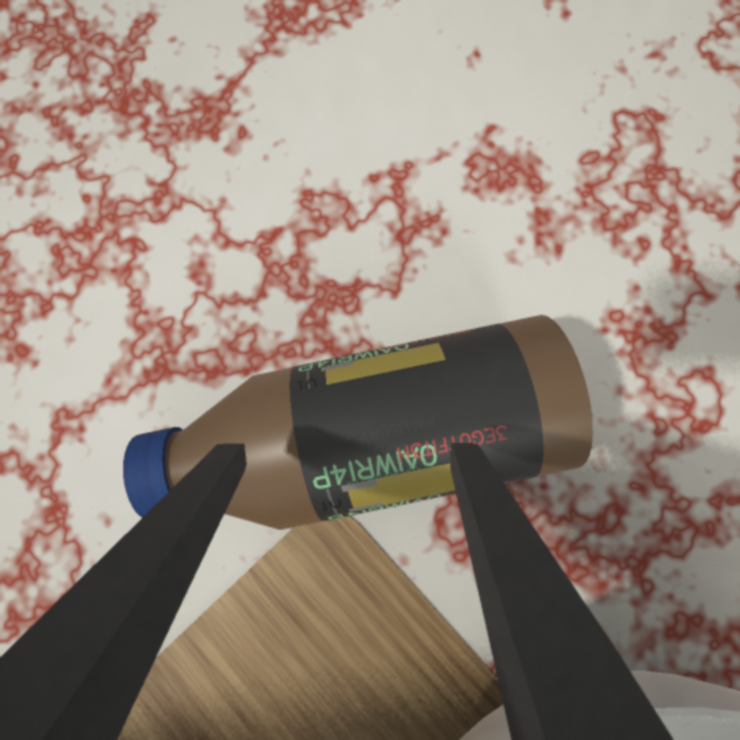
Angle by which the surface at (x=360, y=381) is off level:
32 deg
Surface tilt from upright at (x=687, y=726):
47 deg
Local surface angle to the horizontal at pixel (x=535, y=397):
3 deg
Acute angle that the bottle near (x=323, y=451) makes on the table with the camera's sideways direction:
12 deg
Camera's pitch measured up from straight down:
9 deg
